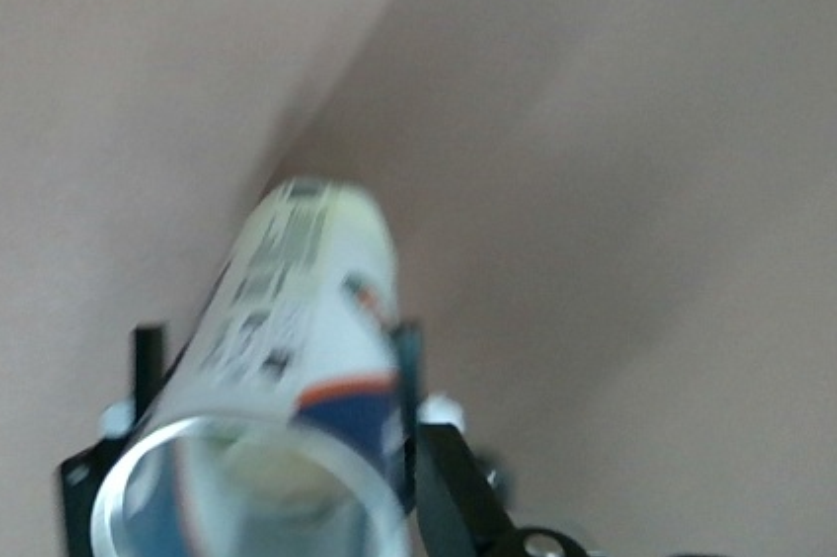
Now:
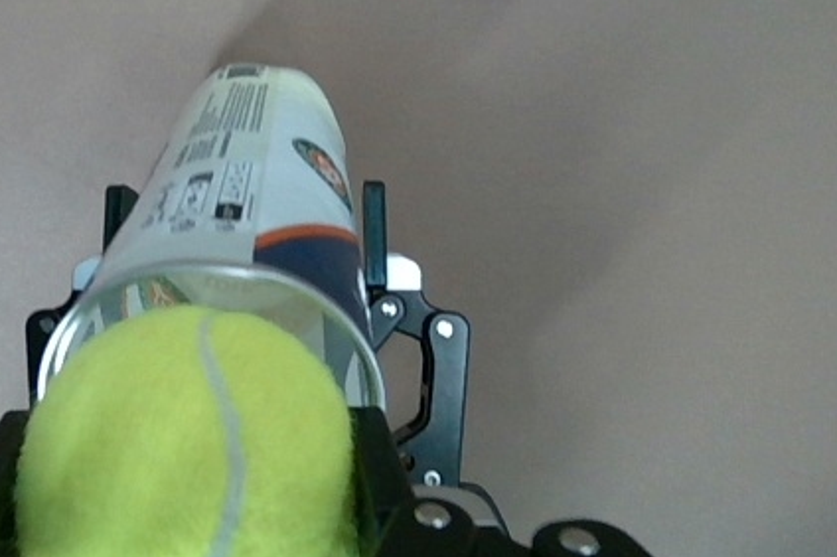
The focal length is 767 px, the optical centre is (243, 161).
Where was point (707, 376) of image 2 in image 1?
[758, 475]
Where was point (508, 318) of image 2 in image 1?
[562, 416]
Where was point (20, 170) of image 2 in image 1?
[103, 274]
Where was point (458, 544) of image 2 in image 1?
on the gripper
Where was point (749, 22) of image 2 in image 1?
[797, 151]
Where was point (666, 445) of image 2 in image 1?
[718, 538]
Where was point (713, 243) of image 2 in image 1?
[763, 352]
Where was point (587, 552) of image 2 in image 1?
on the gripper
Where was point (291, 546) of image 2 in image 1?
out of view
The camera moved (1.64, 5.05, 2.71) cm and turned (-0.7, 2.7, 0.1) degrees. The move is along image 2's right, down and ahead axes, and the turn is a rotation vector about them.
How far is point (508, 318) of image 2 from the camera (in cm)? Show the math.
Match in image 1: (562, 416)
Lens distortion: small
Without the rotation = (562, 416) rotated by (0.7, -2.7, -0.1) degrees = (520, 401)
Disparity in y = 401 − 318 = 83 px
Pixels from centre = 401 − 161 = 240 px
Depth = (focal length × move down − pixels from centre × move ahead) / disparity = (767 × 5.05 − 240 × 2.71) / 83 = (3873.35 − 650.4) / 83 = 3222.95 / 83 = 38.8 cm
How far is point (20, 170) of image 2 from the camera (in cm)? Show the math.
Match in image 1: (103, 274)
Lens distortion: small
Without the rotation = (103, 274) rotated by (0.7, -2.7, -0.1) degrees = (66, 266)
Disparity in y = 266 − 170 = 96 px
Pixels from centre = 266 − 161 = 105 px
Depth = (focal length × move down − pixels from centre × move ahead) / disparity = (767 × 5.05 − 105 × 2.71) / 96 = (3873.35 − 284.55) / 96 = 3588.8 / 96 = 37.4 cm
